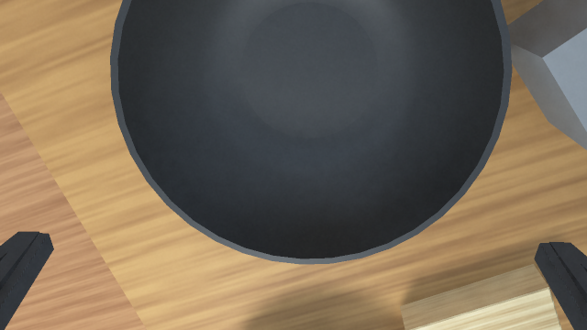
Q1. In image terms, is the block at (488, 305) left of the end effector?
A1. no

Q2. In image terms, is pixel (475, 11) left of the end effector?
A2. no

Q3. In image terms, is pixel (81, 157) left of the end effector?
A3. yes

